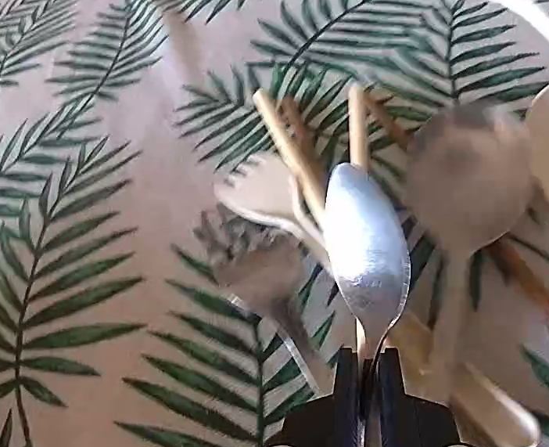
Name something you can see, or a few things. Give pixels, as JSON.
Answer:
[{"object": "metal spoon", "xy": [366, 243]}]

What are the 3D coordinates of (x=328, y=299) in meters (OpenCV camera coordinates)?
(0.018, 0.025, 0.158)

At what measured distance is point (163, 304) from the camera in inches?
6.62

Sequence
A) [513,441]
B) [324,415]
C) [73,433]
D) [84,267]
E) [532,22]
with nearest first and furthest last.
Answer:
[324,415] < [513,441] < [73,433] < [84,267] < [532,22]

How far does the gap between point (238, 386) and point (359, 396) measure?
56 mm

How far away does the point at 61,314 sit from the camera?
174mm

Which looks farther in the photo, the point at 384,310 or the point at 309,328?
the point at 309,328

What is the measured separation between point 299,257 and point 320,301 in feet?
0.06

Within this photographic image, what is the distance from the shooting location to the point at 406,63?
0.699 feet

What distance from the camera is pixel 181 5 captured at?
0.901ft

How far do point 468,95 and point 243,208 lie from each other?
0.376 ft

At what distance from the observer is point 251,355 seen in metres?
0.15

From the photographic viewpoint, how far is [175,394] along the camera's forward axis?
150 mm

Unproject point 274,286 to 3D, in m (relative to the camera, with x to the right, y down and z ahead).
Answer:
(0.000, 0.019, 0.148)

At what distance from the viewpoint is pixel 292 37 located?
23.7 centimetres

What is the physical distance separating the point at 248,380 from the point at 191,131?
0.11 meters

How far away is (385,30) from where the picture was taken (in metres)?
0.23

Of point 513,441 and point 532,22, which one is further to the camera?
point 532,22
